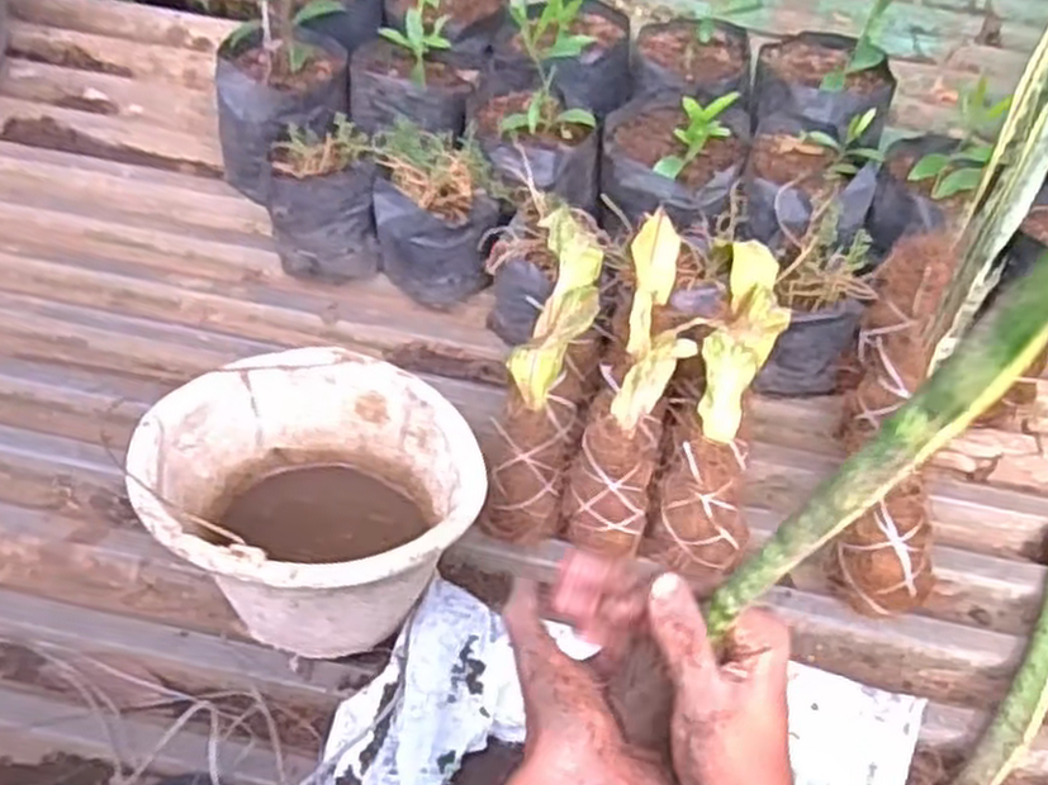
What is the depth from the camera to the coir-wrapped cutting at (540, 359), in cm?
89.2
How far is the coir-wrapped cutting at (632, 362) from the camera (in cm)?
88.7
